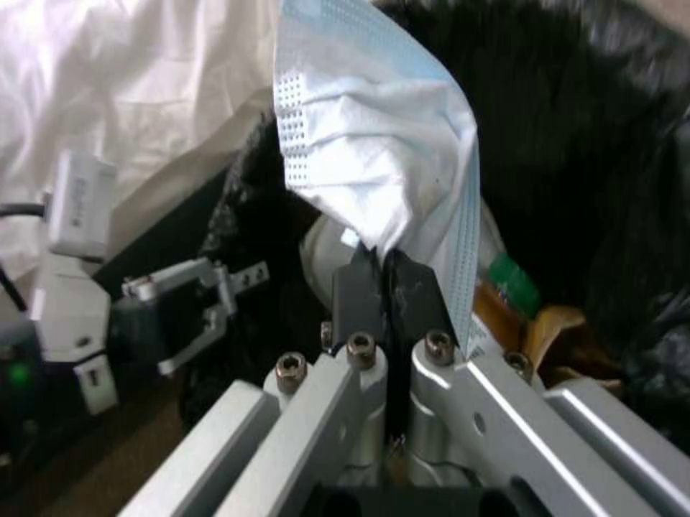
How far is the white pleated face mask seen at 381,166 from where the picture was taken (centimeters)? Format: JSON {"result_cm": 13.1}
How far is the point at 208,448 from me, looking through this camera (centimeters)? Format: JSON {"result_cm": 6.6}
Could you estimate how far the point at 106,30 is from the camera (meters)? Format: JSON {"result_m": 0.357}
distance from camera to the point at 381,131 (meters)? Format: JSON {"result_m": 0.135}
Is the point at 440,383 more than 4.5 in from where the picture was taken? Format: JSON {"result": false}
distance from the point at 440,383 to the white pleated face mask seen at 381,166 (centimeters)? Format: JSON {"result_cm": 6.8}
